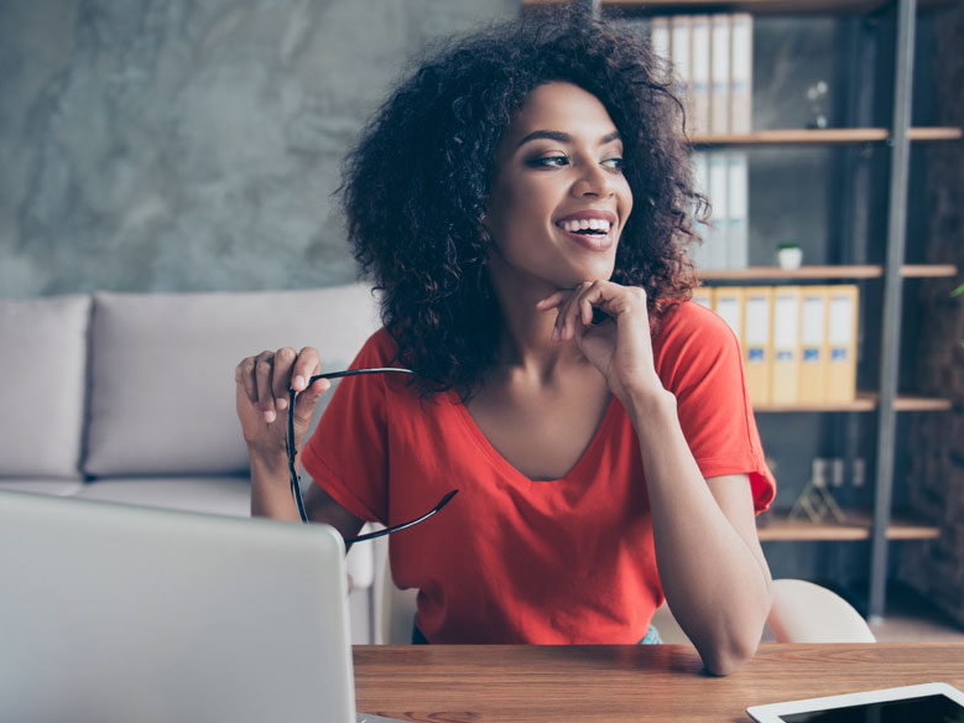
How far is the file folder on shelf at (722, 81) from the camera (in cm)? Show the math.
Edges: (721, 14), (719, 134)
Physical size ≈ 33.5 cm
Size in the image = √((721 − 719)² + (134 − 14)²) = 120 px
Focal length ≈ 830 px
Distance = focal length × physical size / size in the image = 830 × 33.5 / 120 = 231.7 cm
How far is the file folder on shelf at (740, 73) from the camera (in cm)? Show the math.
Edges: (742, 13), (741, 133)
Physical size ≈ 33.8 cm
Size in the image = √((742 − 741)² + (133 − 13)²) = 120 px
Distance = focal length × physical size / size in the image = 830 × 33.8 / 120 = 233.8 cm
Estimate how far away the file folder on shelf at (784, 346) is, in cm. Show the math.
Edges: (787, 287), (784, 405)
Physical size ≈ 33.7 cm
Size in the image = √((787 − 784)² + (405 − 287)²) = 118 px
Distance = focal length × physical size / size in the image = 830 × 33.7 / 118 = 237.0 cm
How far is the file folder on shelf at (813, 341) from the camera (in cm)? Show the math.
Edges: (812, 293), (812, 403)
Physical size ≈ 31.3 cm
Size in the image = 403 − 293 = 110 px
Distance = focal length × physical size / size in the image = 830 × 31.3 / 110 = 236.2 cm
